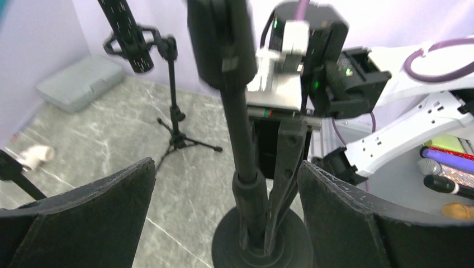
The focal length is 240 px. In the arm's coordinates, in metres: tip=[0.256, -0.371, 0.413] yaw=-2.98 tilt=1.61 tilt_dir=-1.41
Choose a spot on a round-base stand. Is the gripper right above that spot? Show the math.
Round-base stand: pixel (292, 255)
Going straight down, the gripper lands at: (226, 163)
Offset right in the image ≈ 0.082 m
Offset up in the image ≈ -0.015 m
Image right, in the arm's axes = (cos(yaw), sin(yaw)) = (cos(-2.98), sin(-2.98)) = (-0.987, -0.161)
Image up, in the arm's axes = (-sin(yaw), cos(yaw)) = (0.161, -0.987)
Move = offset right × image right + offset up × image up = 0.082 × (-0.987, -0.161) + (-0.015) × (0.161, -0.987) = (-0.083, 0.002) m
New position = tip + move = (0.256, -0.371) + (-0.083, 0.002) = (0.173, -0.369) m
Length of the move = √((-0.083)² + 0.002²) = 0.083 m
Lined up (within 0.02 m)? 0.083 ≥ 0.02, so no
